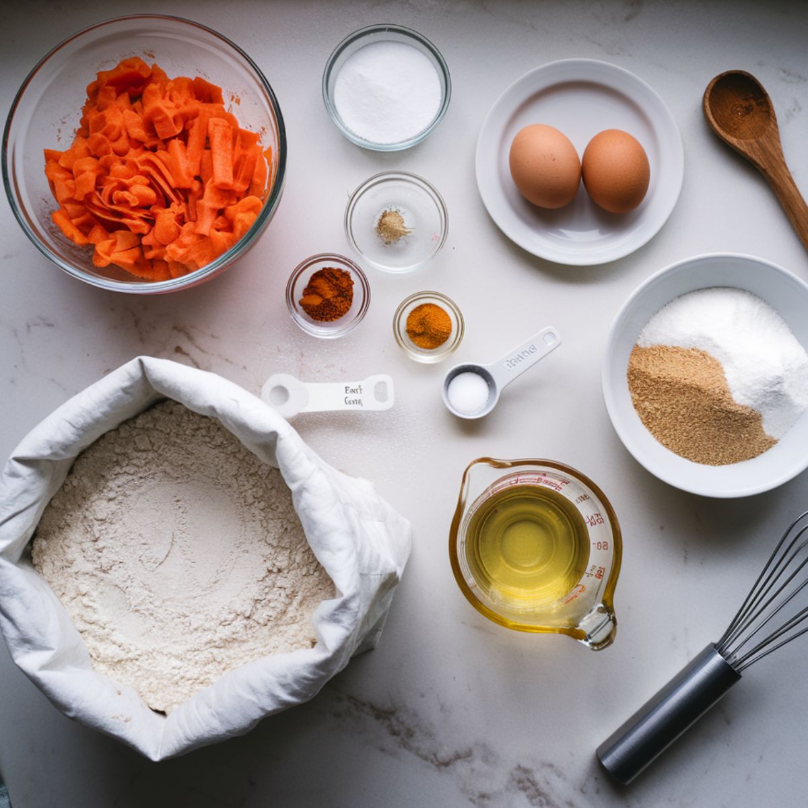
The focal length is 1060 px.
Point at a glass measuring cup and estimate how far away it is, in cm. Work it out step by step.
Pixel: (538, 551)
Endpoints: (473, 460), (607, 645)
Size in pixels = √((607 - 473)² + (645 - 460)²) = 228 px
Real size ≈ 15.6 cm
Depth = focal length × real size / size in pixels = 1060 × 15.6 / 228 = 72.5 cm
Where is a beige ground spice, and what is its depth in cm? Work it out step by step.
Pixel: (692, 407)
Endpoints: (631, 355), (755, 456)
Size in pixels = √((755 - 631)² + (456 - 355)²) = 160 px
Real size ≈ 11.1 cm
Depth = focal length × real size / size in pixels = 1060 × 11.1 / 160 = 73.5 cm
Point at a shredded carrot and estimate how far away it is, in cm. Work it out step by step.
Pixel: (157, 174)
Endpoints: (44, 149), (258, 214)
Size in pixels = √((258 - 44)² + (214 - 149)²) = 224 px
Real size ≈ 15.0 cm
Depth = focal length × real size / size in pixels = 1060 × 15.0 / 224 = 71.0 cm
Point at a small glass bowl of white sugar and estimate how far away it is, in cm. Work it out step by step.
Pixel: (385, 86)
Endpoints: (324, 72), (448, 104)
Size in pixels = √((448 - 324)² + (104 - 72)²) = 128 px
Real size ≈ 9.3 cm
Depth = focal length × real size / size in pixels = 1060 × 9.3 / 128 = 77.0 cm
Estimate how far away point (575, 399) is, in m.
0.761
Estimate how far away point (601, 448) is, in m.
0.760
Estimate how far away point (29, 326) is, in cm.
76.7
